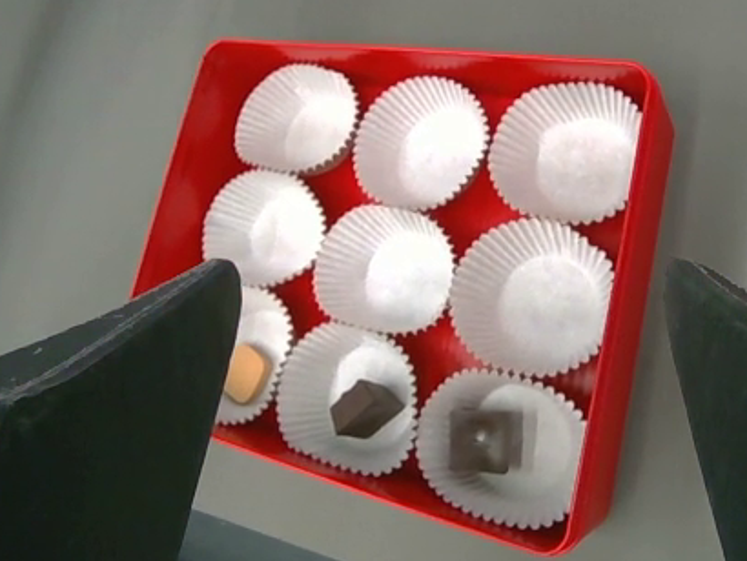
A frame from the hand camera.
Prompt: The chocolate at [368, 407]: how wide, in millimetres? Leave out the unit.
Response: 31

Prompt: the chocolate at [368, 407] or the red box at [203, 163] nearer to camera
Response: chocolate

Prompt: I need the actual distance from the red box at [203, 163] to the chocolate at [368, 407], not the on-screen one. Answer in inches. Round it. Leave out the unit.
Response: 6

